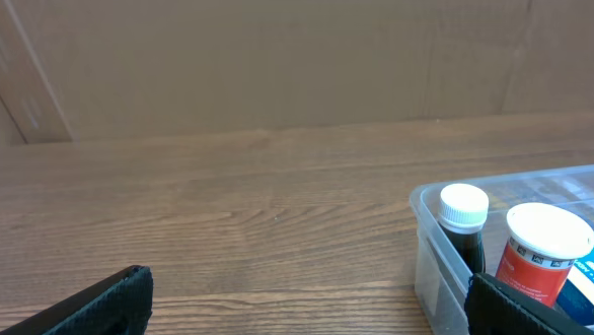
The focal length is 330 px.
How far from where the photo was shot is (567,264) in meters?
0.136

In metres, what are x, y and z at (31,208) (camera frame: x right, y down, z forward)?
(-0.352, 0.055, 0.446)

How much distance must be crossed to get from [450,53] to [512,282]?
0.487 meters

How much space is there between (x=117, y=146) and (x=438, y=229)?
57.3cm

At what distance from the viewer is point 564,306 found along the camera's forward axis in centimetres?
24.3

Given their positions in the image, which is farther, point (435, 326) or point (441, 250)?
point (435, 326)

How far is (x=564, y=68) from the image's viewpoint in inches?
21.94

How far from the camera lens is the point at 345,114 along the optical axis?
1.973 ft

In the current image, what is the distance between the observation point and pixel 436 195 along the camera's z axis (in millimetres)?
250

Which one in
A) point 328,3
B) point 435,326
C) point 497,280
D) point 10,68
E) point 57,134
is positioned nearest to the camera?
point 497,280

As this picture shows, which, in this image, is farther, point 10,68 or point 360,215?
point 10,68

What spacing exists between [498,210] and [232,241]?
0.257 meters

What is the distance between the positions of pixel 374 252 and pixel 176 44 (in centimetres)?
44.4

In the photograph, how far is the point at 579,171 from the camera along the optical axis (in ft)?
0.807

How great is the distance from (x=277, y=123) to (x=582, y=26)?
0.535 metres

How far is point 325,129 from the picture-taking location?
597 mm

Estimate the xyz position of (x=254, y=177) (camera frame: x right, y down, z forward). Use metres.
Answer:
(-0.059, 0.014, 0.471)

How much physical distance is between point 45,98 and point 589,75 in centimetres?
96.2

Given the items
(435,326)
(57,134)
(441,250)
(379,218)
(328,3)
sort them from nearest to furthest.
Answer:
(441,250) < (435,326) < (379,218) < (328,3) < (57,134)

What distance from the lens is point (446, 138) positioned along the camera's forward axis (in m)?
0.531

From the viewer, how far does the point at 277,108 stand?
1.947ft

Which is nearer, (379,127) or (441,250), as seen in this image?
(441,250)

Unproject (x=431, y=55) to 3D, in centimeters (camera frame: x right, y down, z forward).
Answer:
(22.7, -18.9, 54.6)
